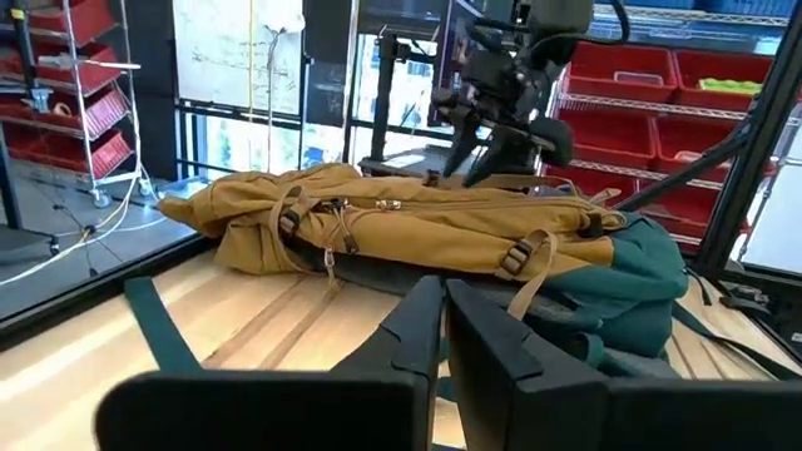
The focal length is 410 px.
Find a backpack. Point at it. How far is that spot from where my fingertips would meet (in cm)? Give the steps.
Where the fingertips would meet: at (442, 300), depth ≈ 11.0 cm
Backpack: at (321, 218), depth ≈ 43.9 cm
Forward = object depth - fingertip depth = 43.9 - 11.0 = 32.9 cm
Right of the fingertips ≈ -10.0 cm
Down from the fingertips ≈ -3.1 cm
Distance = √(forward² + right² + down²) = √(32.9² + (-10.0)² + (-3.1)²) = 34.5 cm
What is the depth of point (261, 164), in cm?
336.3
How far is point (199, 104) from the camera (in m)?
3.299
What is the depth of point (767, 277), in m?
0.670
